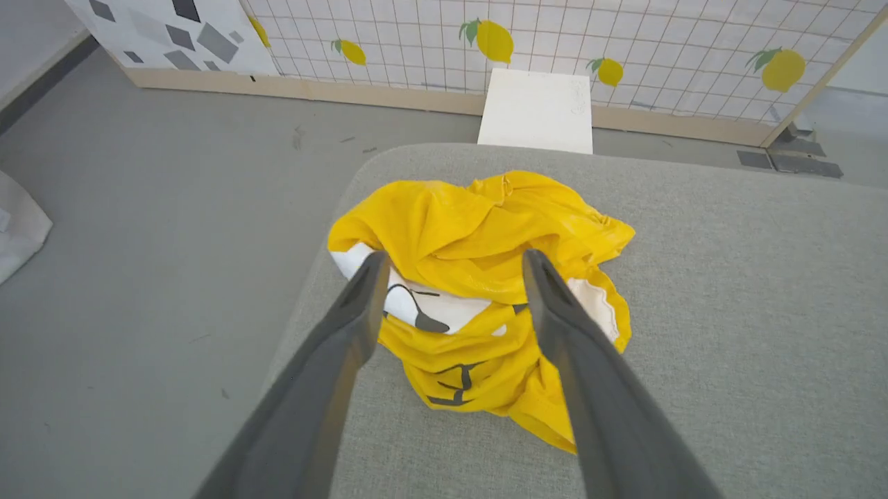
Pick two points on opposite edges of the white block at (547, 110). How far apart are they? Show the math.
Actual size ≈ 22.0 cm
Edge pixels: (484, 107), (591, 113)
Size in the image = √((591 - 484)² + (113 - 107)²) = 107 px
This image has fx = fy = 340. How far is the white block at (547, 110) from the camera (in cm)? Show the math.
Distance from the camera = focal length × actual size / size in the image = 340 × 22.0 / 107 = 69.9 cm
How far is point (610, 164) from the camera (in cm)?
34.5
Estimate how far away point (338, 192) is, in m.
0.799
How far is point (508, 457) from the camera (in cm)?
21.4
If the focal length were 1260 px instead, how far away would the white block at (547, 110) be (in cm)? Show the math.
Distance from the camera = focal length × actual size / size in the image = 1260 × 22.0 / 107 = 259.1 cm
